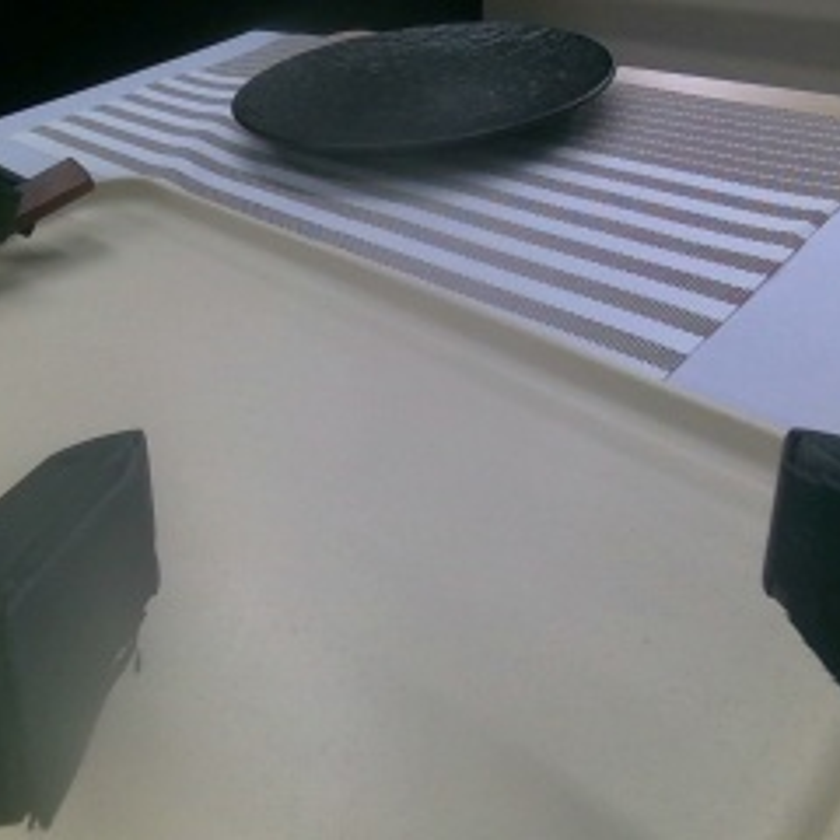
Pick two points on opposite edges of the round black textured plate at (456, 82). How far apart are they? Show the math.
Real size ≈ 20.3 cm
Edges: (232, 111), (614, 64)
Apparent size = √((614 − 232)² + (111 − 64)²) = 385 px
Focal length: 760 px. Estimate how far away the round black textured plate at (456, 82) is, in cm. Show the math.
Distance from the camera = focal length × real size ÷ apparent size = 760 × 20.3 ÷ 385 = 40.1 cm
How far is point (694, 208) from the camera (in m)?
0.310
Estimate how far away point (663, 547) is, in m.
0.177
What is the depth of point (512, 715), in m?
0.150
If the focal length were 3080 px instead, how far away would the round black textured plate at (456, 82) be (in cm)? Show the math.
Distance from the camera = focal length × real size ÷ apparent size = 3080 × 20.3 ÷ 385 = 162.4 cm
